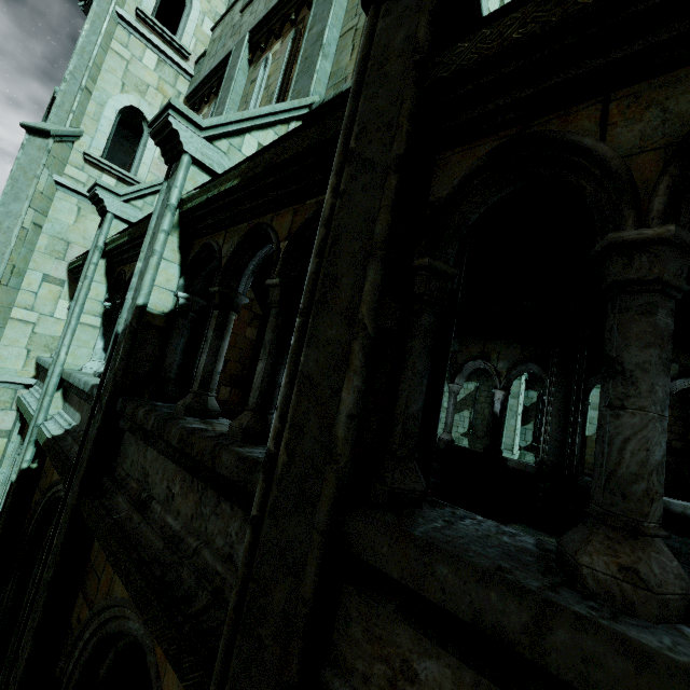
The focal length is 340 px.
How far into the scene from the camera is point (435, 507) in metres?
1.78

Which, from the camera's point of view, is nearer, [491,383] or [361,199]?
[361,199]

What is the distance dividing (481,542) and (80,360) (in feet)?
22.7

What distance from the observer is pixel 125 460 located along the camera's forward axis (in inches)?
139

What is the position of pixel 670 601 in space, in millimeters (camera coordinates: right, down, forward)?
(953, 751, 1012)

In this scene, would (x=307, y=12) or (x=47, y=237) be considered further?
(x=47, y=237)

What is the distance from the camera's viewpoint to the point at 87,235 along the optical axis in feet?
28.7

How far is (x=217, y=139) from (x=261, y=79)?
14.2 feet

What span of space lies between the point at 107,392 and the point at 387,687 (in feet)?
12.1

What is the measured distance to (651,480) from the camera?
3.76ft

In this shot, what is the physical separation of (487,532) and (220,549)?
164cm

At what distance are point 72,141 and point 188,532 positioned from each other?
10278 mm

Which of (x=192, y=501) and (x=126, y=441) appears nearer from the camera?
(x=192, y=501)

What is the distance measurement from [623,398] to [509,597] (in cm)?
78

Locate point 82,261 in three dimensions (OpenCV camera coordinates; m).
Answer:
(-5.63, -1.79, 7.40)

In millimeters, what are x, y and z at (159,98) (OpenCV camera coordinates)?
(-5281, -6996, 9797)

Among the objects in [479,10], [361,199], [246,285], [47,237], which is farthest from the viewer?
[47,237]

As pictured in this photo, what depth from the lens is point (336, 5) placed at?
554 centimetres

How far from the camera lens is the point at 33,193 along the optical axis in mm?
7664

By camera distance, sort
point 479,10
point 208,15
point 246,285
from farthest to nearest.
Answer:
point 208,15, point 246,285, point 479,10

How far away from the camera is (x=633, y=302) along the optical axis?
1.27 m

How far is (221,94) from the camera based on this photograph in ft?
26.3

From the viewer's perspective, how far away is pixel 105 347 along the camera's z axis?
6188 mm
